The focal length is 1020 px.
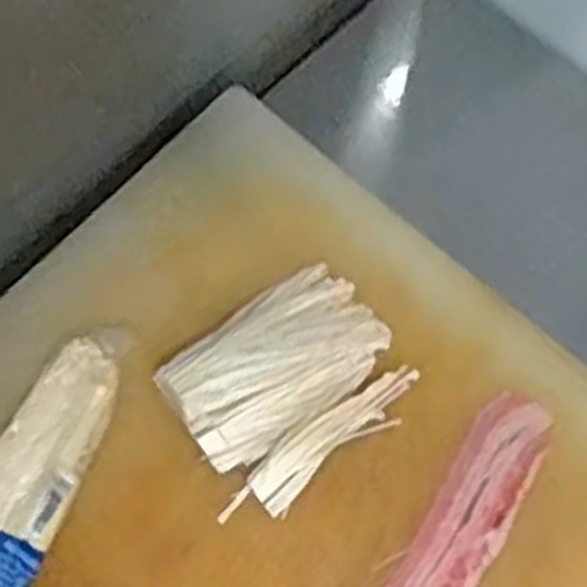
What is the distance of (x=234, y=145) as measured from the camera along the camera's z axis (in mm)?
646

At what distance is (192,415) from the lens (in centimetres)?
56.9

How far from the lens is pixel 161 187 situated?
641mm

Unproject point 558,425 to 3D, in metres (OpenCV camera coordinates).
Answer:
(0.155, 0.077, 0.602)

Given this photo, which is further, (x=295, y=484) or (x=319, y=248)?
(x=319, y=248)

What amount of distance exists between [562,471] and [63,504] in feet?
0.929

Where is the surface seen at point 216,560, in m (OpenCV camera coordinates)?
(-0.043, 0.150, 0.573)

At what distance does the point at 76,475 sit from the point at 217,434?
81 mm

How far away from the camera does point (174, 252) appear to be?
2.111 ft

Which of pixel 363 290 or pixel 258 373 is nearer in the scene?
pixel 258 373

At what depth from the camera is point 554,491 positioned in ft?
1.927

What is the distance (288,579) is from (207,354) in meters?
0.134

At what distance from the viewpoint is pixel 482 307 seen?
2.068ft

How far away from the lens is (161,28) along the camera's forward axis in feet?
1.979

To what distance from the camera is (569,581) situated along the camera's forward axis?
57.2cm

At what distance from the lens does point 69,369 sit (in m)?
0.584

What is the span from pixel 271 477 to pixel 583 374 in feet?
0.647

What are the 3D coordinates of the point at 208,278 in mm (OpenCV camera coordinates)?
(-54, -10, 644)

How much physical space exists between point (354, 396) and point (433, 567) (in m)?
0.105

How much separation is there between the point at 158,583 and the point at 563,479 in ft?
0.779
